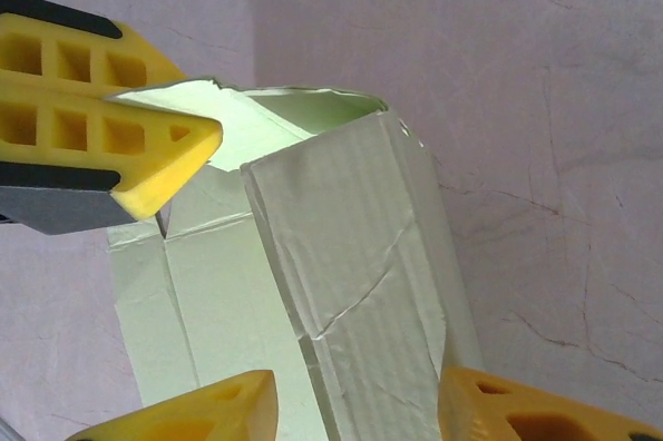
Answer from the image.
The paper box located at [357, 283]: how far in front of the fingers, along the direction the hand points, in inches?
Estimated 0.7 in.
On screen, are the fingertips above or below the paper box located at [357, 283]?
The fingertips appear below the paper box located at [357, 283] in the photo.
